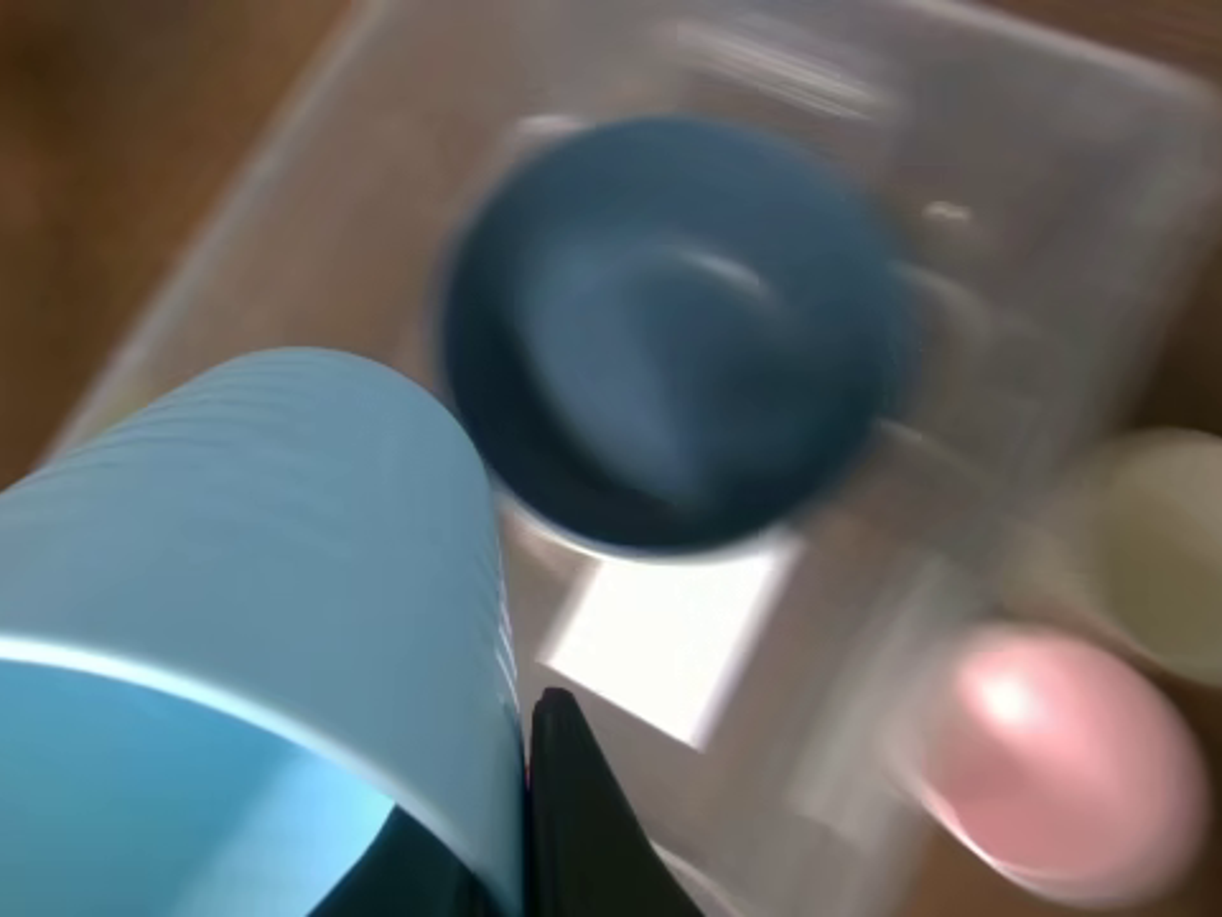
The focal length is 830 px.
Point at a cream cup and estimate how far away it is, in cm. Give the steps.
Pixel: (1202, 574)
Opposite edges: (1140, 656), (1219, 440)
Size in pixels = sqrt((1219 - 1140)**2 + (656 - 440)**2) = 230 px
Physical size ~ 7.8 cm
Depth = focal length * physical size / size in pixels = 830 * 7.8 / 230 = 28.1 cm
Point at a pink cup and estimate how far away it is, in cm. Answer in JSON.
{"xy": [1047, 739], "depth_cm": 27.3}
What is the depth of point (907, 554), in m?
0.350
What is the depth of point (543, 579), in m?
0.368
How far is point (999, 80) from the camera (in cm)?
40.5
